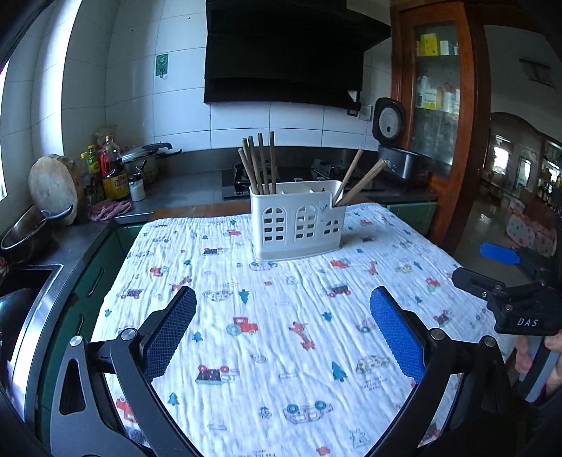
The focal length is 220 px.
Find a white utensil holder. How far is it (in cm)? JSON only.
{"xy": [295, 223], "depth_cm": 40.9}
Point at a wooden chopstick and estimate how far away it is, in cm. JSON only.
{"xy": [252, 178], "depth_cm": 34.2}
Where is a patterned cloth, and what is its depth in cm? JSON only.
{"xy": [283, 364], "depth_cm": 24.1}
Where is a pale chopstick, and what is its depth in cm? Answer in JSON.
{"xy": [381, 164], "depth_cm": 37.3}
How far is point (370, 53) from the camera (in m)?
1.004
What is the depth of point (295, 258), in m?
0.447
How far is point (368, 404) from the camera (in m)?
0.179
